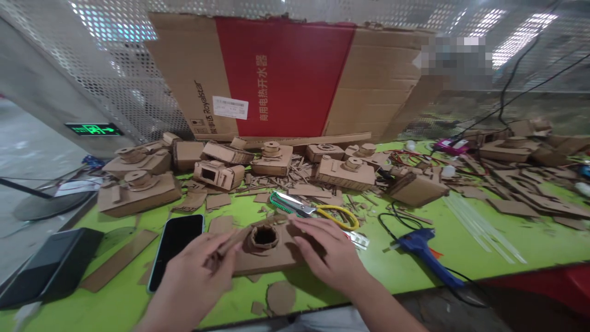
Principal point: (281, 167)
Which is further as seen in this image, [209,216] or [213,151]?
[213,151]

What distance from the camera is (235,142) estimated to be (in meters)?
0.46

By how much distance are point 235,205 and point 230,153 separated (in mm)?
185

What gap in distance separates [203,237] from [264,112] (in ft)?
1.45

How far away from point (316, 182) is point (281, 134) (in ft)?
0.82

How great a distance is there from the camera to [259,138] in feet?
1.76

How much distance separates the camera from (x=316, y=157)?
503 millimetres

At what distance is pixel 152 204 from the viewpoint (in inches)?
14.26

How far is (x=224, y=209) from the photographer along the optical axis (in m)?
0.38

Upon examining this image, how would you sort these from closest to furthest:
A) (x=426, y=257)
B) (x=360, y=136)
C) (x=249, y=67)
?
(x=426, y=257)
(x=249, y=67)
(x=360, y=136)

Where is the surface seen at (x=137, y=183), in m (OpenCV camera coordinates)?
(-0.335, 0.049, 0.347)

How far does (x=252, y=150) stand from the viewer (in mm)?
573

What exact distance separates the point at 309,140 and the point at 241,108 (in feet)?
0.86

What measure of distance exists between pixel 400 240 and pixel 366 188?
0.542 ft

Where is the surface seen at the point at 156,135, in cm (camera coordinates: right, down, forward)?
(-44.9, -15.4, 53.9)

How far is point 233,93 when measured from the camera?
41.4cm

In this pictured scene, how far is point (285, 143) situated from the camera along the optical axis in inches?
21.36

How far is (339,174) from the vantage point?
1.388 feet

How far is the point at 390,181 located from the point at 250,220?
474mm

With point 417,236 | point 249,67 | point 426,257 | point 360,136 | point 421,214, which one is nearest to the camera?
point 426,257

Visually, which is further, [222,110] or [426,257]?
[222,110]

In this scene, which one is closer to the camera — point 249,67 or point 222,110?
point 249,67

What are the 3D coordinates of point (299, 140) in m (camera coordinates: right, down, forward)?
(0.067, -0.130, 0.538)
